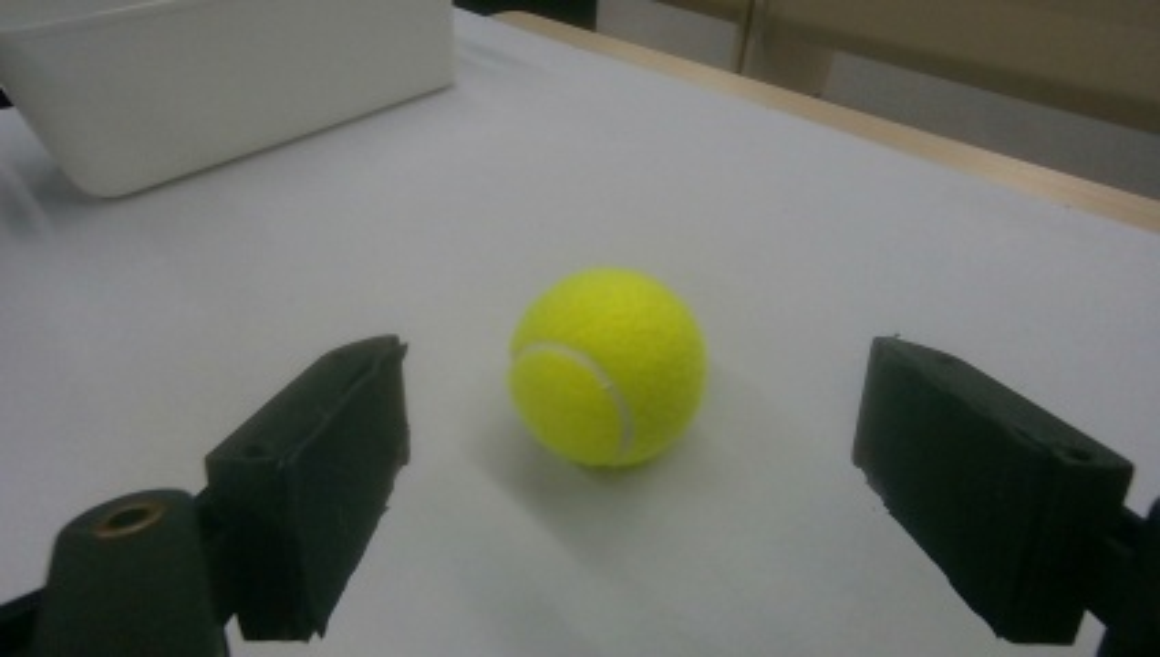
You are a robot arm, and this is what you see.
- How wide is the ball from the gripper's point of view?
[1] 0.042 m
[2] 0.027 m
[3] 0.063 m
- [3] 0.063 m
